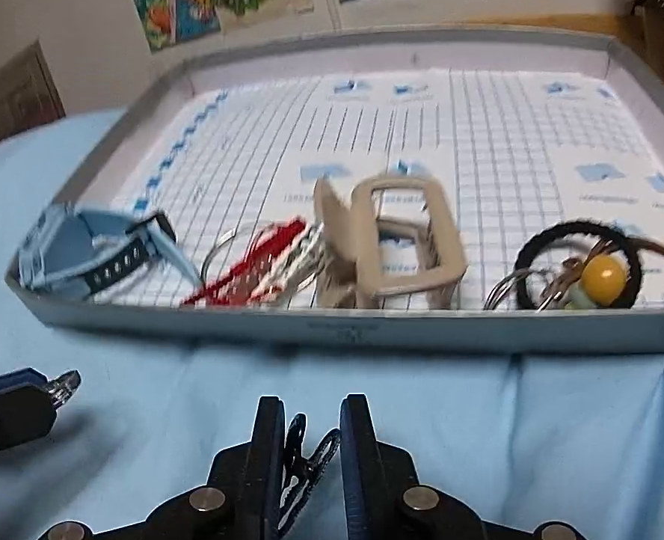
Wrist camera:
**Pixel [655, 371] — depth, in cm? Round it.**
13 cm

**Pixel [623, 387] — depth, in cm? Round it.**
13 cm

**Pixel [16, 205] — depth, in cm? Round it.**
27 cm

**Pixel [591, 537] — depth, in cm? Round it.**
9 cm

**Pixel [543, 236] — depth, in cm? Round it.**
18 cm

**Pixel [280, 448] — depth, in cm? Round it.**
10 cm

